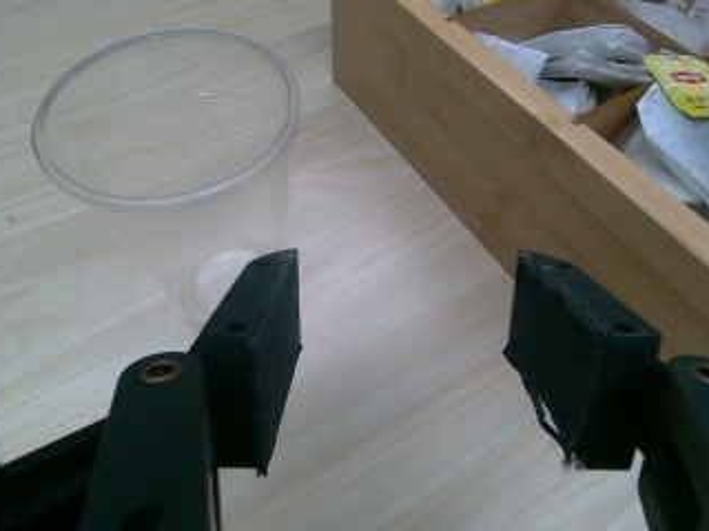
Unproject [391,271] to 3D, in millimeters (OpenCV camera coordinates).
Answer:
(16, 2, 214)

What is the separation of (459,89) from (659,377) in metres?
0.15

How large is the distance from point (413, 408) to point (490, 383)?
1.27 inches

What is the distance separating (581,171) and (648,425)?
10.2cm

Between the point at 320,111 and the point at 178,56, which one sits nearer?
the point at 178,56

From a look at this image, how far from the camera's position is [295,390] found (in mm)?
185

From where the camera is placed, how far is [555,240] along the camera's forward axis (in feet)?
0.58

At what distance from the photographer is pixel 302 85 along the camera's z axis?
286 millimetres

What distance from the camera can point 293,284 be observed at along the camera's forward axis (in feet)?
0.33

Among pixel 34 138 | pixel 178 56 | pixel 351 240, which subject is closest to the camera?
pixel 34 138

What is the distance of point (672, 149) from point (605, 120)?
0.078 ft

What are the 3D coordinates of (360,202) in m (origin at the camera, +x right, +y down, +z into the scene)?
(0.003, -0.031, 0.236)

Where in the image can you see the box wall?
(517, 167)

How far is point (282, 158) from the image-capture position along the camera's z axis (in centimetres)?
12.7

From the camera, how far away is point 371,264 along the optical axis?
0.22 m

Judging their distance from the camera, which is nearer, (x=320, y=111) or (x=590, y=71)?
(x=590, y=71)

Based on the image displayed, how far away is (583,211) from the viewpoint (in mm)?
159

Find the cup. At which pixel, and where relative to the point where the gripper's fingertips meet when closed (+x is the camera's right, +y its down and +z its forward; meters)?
(165, 122), offset (-0.078, -0.057, 0.053)

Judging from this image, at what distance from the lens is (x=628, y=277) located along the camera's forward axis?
0.15m
